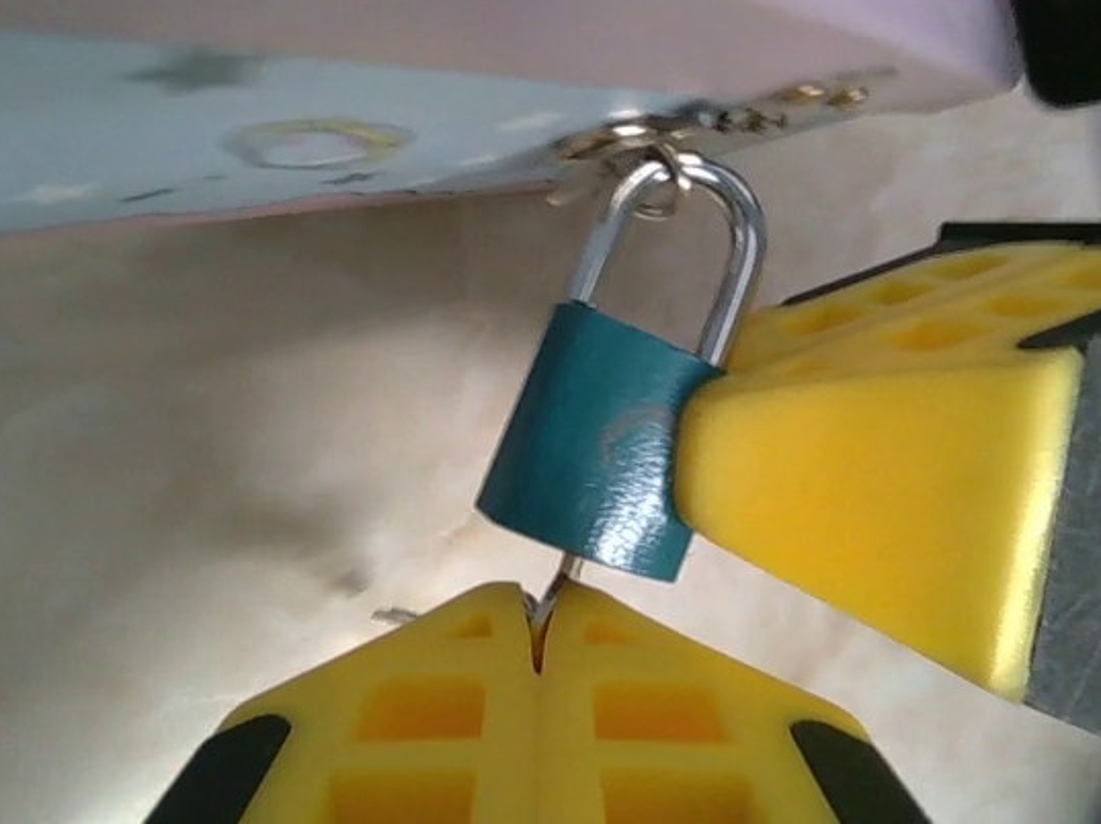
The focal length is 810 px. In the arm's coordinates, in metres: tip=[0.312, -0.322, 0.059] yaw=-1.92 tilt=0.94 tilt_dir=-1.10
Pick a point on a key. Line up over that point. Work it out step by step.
Key: at (554, 595)
Where the gripper would land: (349, 593)
Error right in the picture ≈ -0.004 m
Error up in the picture ≈ 0.005 m
Picture right, in the arm's axes = (cos(yaw), sin(yaw)) = (cos(-1.92), sin(-1.92)) = (-0.342, -0.940)
Picture up, in the arm's axes = (-sin(yaw), cos(yaw)) = (0.940, -0.342)
Move = error right * picture right + error up * picture up = -0.004 * (-0.342, -0.940) + 0.005 * (0.940, -0.342) = (0.006, 0.002) m
New position = tip + move = (0.312, -0.322) + (0.006, 0.002) = (0.318, -0.320) m
Length of the move = sqrt(0.006^2 + 0.002^2) = 0.006 m
Lined up before the move (within 0.02 m)? 0.006 < 0.02, so yes
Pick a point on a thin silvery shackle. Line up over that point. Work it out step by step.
Thin silvery shackle: at (595, 263)
Where the gripper would land: (349, 593)
Error right in the picture ≈ -0.005 m (as if seen from straight overhead; perspective puts the point's pixel right of the landing spot)
Error up in the picture ≈ 0.041 m
Picture right, in the arm's axes = (cos(yaw), sin(yaw)) = (cos(-1.92), sin(-1.92)) = (-0.342, -0.940)
Picture up, in the arm's axes = (-sin(yaw), cos(yaw)) = (0.940, -0.342)
Move = error right * picture right + error up * picture up = -0.005 * (-0.342, -0.940) + 0.041 * (0.940, -0.342) = (0.040, -0.009) m
New position = tip + move = (0.312, -0.322) + (0.040, -0.009) = (0.352, -0.331) m
Length of the move = sqrt(0.040^2 + (-0.009)^2) = 0.041 m
Lined up before the move (within 0.02 m)? 0.041 >= 0.02, so no
